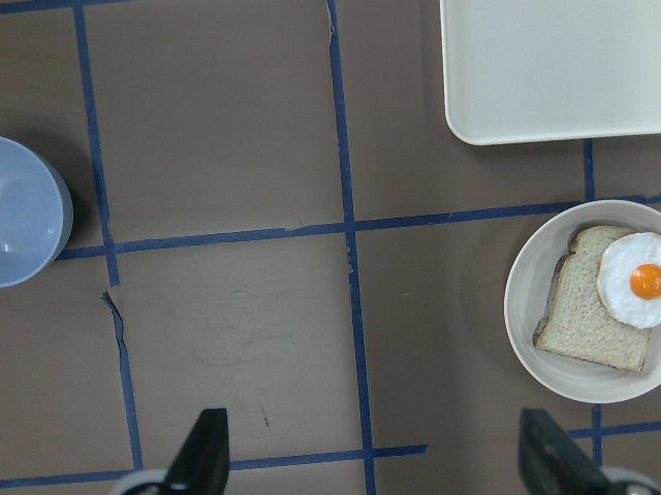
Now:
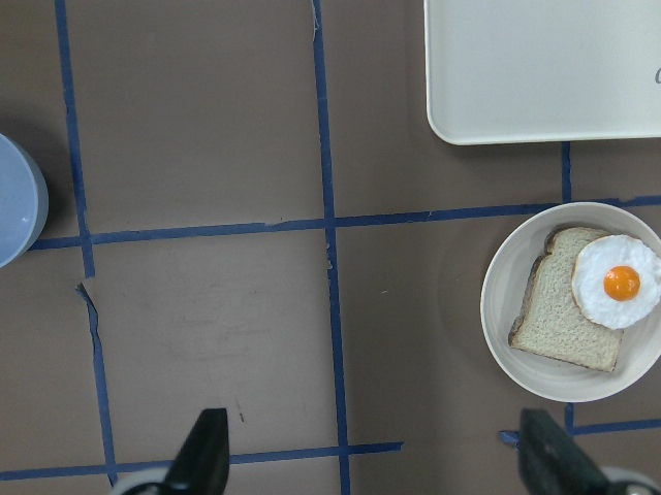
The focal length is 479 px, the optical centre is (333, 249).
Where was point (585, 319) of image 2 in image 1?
[611, 318]
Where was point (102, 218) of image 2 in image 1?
[126, 226]
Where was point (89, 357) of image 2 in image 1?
[115, 364]
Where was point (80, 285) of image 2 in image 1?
[105, 293]
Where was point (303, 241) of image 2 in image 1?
[323, 246]
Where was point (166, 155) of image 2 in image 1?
[187, 163]
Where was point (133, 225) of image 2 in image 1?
[156, 233]
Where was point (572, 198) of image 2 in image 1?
[596, 196]
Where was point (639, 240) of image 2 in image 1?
out of view
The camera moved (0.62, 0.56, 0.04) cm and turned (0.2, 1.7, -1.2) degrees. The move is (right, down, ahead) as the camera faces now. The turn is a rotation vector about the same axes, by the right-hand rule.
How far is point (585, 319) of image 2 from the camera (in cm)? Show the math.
In image 1: (611, 318)
Lens distortion: small
Corrected for the turn = (611, 318) rotated by (-0.2, -1.7, 1.2) degrees = (591, 324)
Disparity in x = 591 - 585 = 6 px, too small to triangulate
Depth by eye ≈ 47.6 cm
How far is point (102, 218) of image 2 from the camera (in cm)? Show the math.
In image 1: (126, 226)
Lens distortion: small
Corrected for the turn = (126, 226) rotated by (-0.2, -1.7, 1.2) degrees = (109, 223)
Disparity in x = 109 - 102 = 7 px, too small to triangulate
Depth by eye ≈ 47.0 cm
